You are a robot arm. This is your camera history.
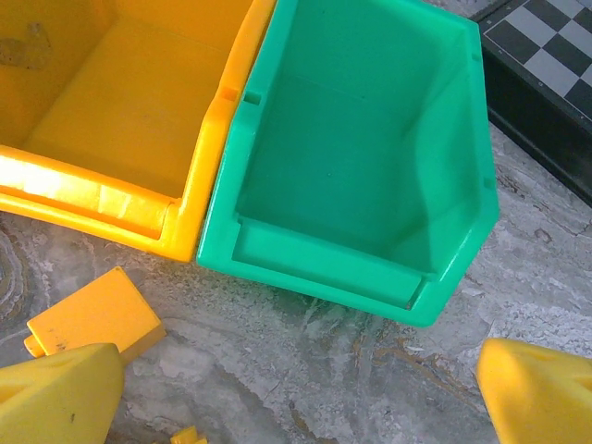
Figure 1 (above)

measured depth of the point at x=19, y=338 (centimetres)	16.1
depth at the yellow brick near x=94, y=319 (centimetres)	14.3
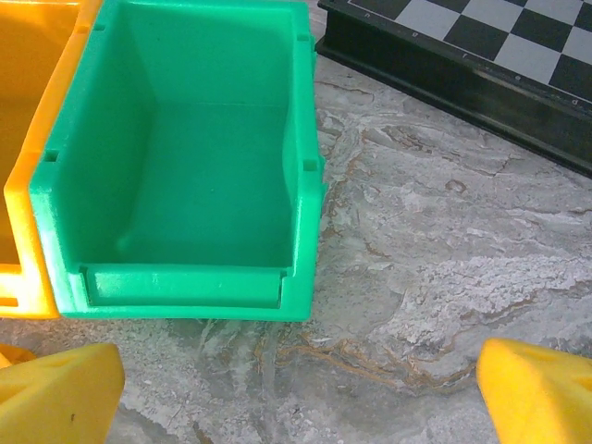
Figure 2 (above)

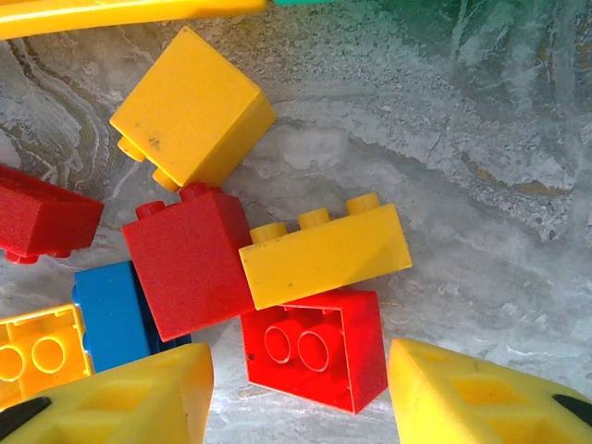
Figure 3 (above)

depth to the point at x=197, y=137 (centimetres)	11.0
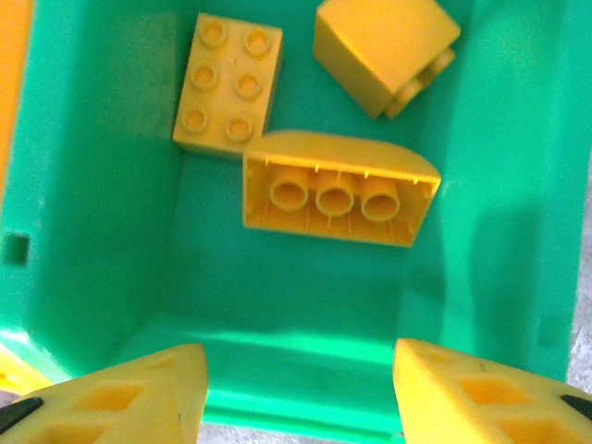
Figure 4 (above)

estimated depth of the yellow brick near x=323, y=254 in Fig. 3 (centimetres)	11.1
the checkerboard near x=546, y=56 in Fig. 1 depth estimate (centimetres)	29.9
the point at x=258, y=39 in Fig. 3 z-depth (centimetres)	13.9
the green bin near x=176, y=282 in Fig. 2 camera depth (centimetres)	16.9
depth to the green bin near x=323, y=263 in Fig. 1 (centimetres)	16.7
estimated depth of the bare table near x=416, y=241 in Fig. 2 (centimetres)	23.4
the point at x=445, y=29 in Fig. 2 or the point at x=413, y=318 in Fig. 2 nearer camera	point at x=413, y=318 in Fig. 2
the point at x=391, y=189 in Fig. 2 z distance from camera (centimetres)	25.2
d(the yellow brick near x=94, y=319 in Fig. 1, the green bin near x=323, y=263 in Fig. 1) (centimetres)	9.9
